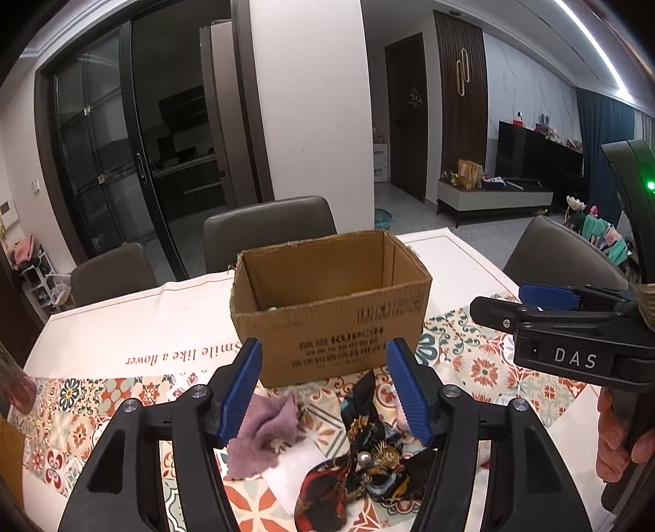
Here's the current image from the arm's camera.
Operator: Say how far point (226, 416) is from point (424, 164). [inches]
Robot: It comes to 119.2 inches.
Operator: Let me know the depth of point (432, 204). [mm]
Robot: Roughly 2569 millimeters.
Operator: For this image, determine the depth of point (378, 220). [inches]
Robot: Approximately 73.5 inches.
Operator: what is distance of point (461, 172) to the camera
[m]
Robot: That's 2.064 meters.
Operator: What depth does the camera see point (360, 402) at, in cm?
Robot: It's 28.8 centimeters away.
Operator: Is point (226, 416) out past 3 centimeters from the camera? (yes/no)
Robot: Yes
